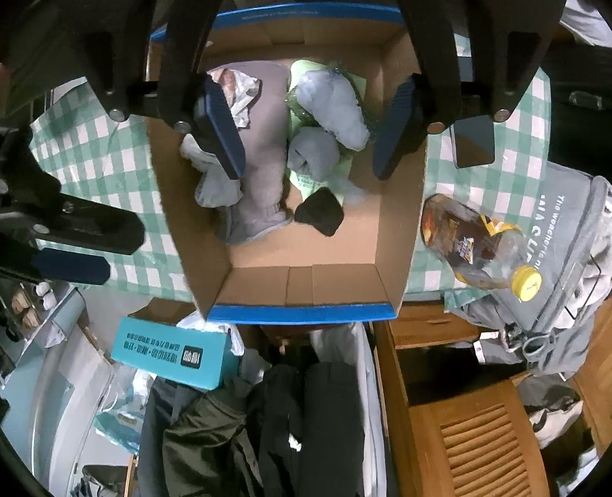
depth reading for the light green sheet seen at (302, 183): 28.1 cm
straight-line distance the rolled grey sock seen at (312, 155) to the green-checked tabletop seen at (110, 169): 33.5 cm
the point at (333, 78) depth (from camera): 18.1 cm
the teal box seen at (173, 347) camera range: 47.2 cm
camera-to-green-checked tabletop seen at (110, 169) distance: 28.6 cm
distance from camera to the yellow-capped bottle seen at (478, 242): 18.5 cm
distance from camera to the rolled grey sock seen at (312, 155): 22.6 cm
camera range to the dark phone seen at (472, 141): 25.0 cm
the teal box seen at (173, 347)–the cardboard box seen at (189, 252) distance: 37.9 cm
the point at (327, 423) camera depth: 39.7 cm
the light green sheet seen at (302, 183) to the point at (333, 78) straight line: 12.9 cm
